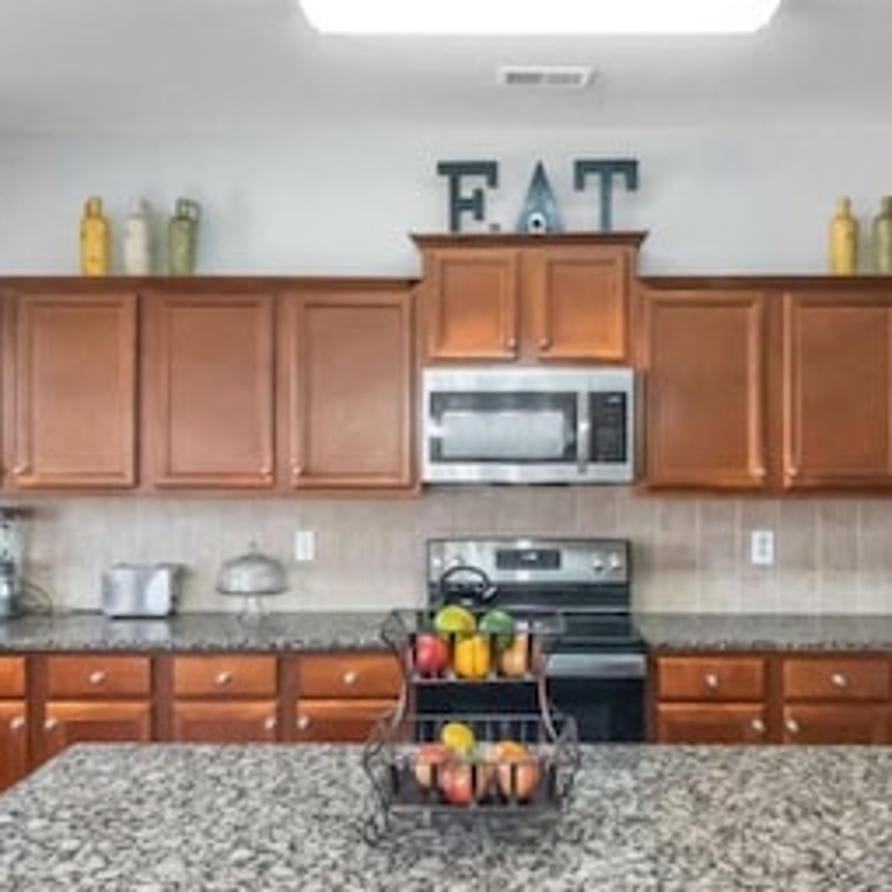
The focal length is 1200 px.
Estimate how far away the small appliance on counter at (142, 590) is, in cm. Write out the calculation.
Edge pixels: (101, 590), (180, 590)
Actual size ≈ 28.3 cm
Size in the image = 180 - 101 = 79 px
Distance = focal length · actual size / size in the image = 1200 · 28.3 / 79 = 429.9 cm
